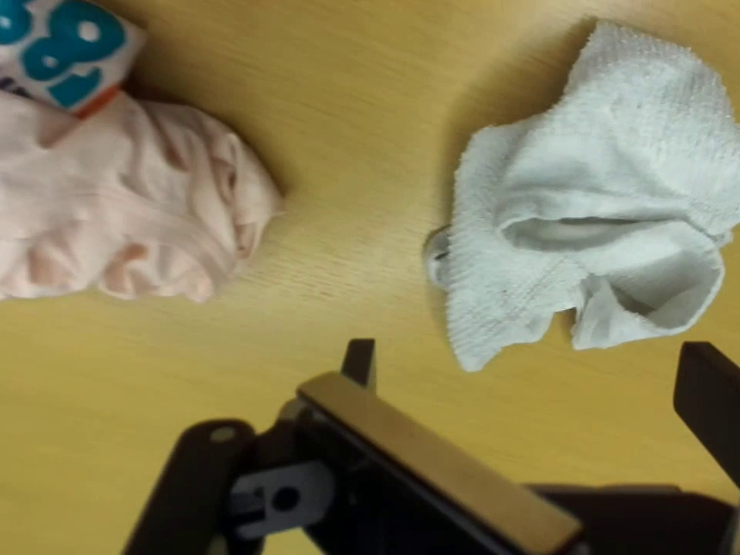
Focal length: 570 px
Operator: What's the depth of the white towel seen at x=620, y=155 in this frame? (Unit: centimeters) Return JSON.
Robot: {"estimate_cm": 28.3}
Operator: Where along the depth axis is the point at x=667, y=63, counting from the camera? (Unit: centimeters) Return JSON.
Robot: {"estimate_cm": 26.0}
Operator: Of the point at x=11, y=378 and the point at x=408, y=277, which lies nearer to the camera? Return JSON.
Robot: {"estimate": "point at x=408, y=277"}
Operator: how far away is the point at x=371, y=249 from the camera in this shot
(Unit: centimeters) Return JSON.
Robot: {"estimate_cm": 36.8}
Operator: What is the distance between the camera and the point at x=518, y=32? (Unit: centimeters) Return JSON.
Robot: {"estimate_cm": 29.2}
